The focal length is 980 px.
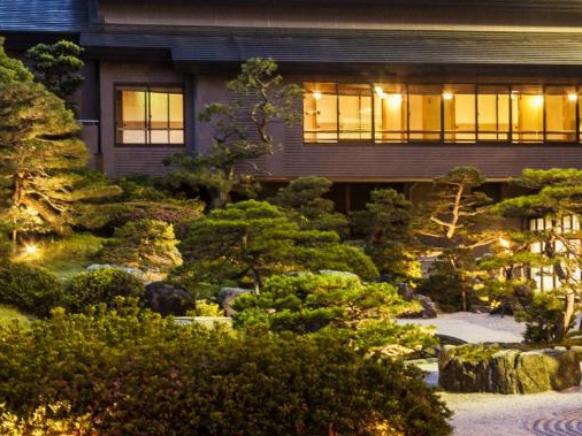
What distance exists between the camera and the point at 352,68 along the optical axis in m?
30.8

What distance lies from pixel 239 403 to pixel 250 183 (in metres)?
21.9

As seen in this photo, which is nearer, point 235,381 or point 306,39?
point 235,381

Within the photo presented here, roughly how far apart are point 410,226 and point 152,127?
1023 cm

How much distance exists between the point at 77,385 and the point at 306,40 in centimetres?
2743

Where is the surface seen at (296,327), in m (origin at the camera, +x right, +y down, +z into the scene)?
(0.06, 1.26, 11.29)

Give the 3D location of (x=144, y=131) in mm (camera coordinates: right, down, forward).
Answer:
(-4720, -2772, 32110)

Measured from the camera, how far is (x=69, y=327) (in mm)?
9056

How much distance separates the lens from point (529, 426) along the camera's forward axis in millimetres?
9732

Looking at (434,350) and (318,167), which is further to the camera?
(318,167)

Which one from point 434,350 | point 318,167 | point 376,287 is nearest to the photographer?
point 376,287

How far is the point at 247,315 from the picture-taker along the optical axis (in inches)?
456

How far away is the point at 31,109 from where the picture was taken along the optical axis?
894 inches

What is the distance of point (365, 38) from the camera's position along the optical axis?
3391 cm

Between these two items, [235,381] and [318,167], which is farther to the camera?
[318,167]

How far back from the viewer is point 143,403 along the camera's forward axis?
6.97 m

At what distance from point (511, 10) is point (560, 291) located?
69.5ft

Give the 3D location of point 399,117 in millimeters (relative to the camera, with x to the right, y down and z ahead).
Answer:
(3523, -3230, 31858)

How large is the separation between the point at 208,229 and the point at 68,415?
10.1 meters

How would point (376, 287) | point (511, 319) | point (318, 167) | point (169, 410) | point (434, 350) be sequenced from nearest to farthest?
point (169, 410) → point (376, 287) → point (434, 350) → point (511, 319) → point (318, 167)

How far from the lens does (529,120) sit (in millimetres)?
31940

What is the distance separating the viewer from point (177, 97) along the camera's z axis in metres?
32.5

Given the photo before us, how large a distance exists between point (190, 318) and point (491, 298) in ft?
21.0
